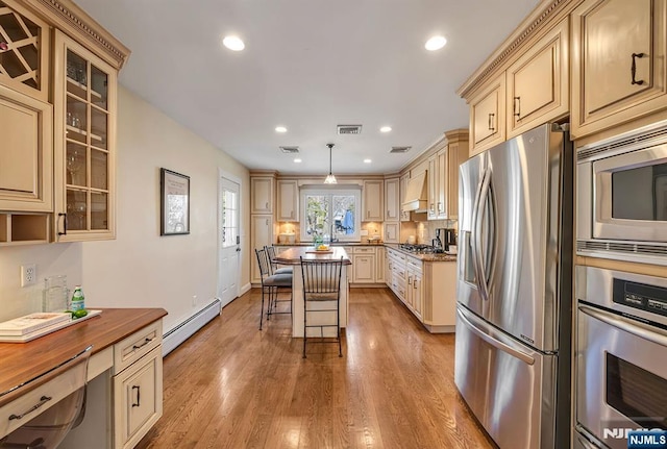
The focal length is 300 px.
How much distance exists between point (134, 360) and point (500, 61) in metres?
3.01

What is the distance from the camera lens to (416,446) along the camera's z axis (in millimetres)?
1953

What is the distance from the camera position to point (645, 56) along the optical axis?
1.15 meters

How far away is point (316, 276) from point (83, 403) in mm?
2500

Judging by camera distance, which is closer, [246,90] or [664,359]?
[664,359]

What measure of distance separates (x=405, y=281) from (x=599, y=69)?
3.96 metres

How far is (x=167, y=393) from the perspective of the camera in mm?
2547

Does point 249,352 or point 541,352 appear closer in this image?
point 541,352

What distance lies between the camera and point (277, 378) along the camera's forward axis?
279cm

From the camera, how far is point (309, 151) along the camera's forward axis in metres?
4.96

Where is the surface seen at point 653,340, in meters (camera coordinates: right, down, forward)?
(1.14, 0.41, 1.08)

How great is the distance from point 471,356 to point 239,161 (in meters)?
5.09

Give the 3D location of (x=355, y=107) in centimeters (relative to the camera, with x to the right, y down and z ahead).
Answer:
(23, -119, 310)

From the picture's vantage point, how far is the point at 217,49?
2074mm

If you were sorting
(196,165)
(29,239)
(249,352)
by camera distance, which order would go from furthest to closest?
(196,165) > (249,352) > (29,239)

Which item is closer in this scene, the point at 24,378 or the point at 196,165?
the point at 24,378

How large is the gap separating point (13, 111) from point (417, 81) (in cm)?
255

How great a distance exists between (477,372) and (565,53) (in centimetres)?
197

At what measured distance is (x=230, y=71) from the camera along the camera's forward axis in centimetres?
236

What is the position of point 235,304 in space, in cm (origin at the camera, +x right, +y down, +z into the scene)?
(-174, 142, 538)

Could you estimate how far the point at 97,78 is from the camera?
189 centimetres

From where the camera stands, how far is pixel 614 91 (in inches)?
49.7

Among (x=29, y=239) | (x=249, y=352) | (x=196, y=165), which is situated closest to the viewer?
(x=29, y=239)
